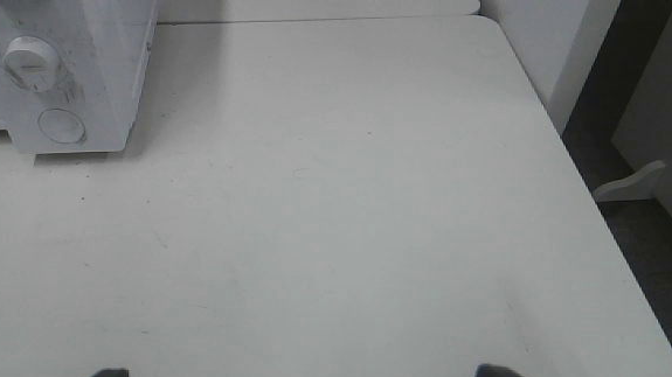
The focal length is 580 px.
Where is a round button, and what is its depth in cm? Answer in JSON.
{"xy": [60, 125], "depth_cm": 49.3}
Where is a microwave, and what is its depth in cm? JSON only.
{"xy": [41, 70], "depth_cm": 43.7}
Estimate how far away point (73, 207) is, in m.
0.50
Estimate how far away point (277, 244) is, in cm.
46.6
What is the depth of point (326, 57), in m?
0.65
